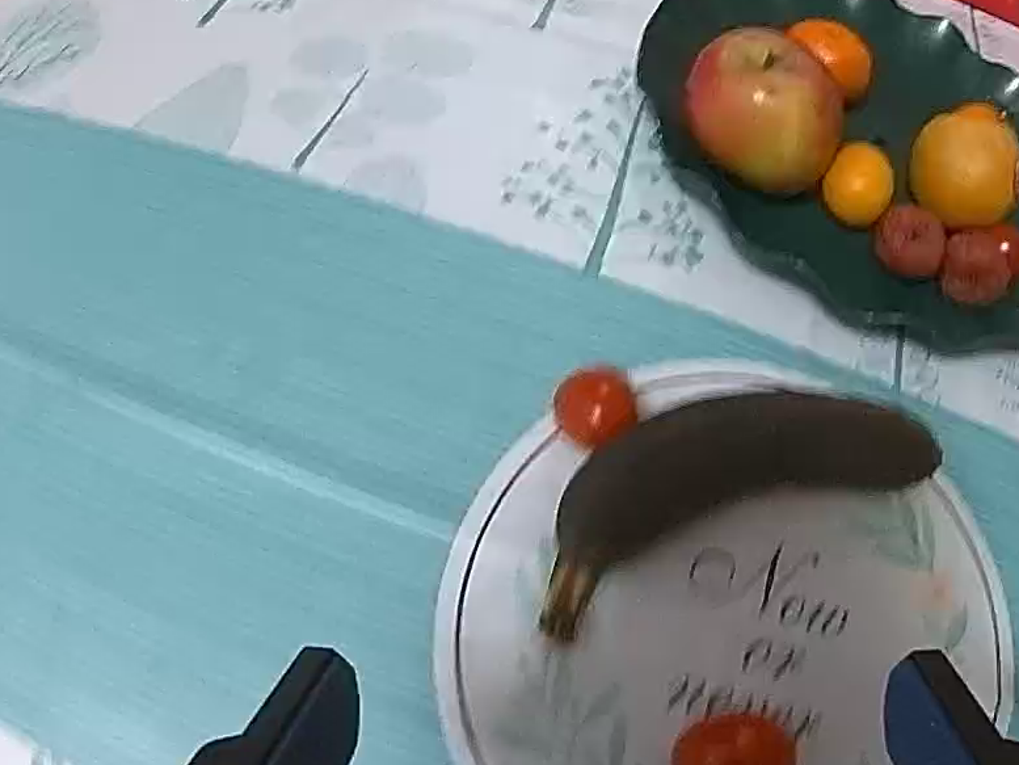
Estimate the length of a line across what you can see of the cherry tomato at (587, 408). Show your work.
True size ≈ 2.6 cm
Opposite edges: (558, 423), (631, 387)
Size in pixels = √((631 − 558)² + (423 − 387)²) = 81 px
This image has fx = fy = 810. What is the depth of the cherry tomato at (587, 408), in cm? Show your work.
Distance = focal length × true size ÷ size in pixels = 810 × 2.6 ÷ 81 = 26.0 cm
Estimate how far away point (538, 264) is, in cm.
30.0
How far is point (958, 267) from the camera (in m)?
0.309
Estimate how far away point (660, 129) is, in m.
0.304
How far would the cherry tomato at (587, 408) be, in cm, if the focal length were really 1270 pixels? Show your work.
Distance = focal length × true size ÷ size in pixels = 1270 × 2.6 ÷ 81 = 40.8 cm
